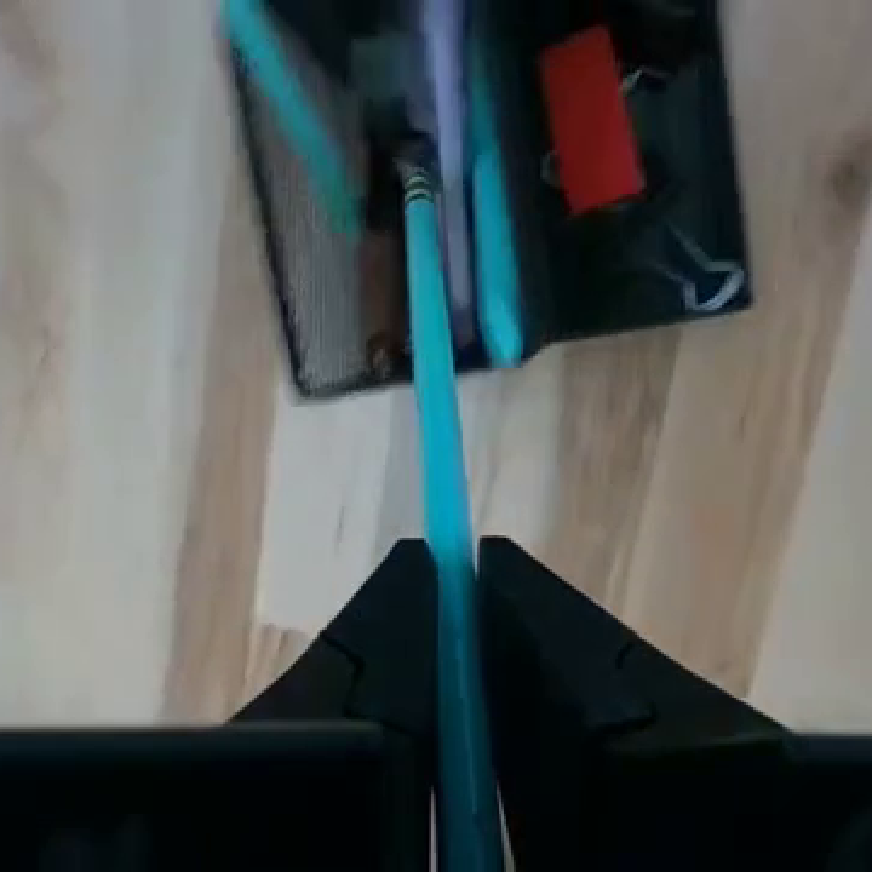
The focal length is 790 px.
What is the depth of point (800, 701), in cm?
24.8
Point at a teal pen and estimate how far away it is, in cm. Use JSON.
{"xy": [437, 461], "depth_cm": 11.0}
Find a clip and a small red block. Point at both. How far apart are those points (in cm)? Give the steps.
Clip: at (706, 279), depth ≈ 22.2 cm
Small red block: at (587, 119), depth ≈ 22.3 cm
Difference across the image ≈ 5.7 cm
Depth difference = 22.3 - 22.2 = 0.1 cm
Distance = √(difference across the image² + depth difference²) = √(5.7² + 0.1²) = 5.7 cm
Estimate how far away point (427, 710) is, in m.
0.063
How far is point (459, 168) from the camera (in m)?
0.157
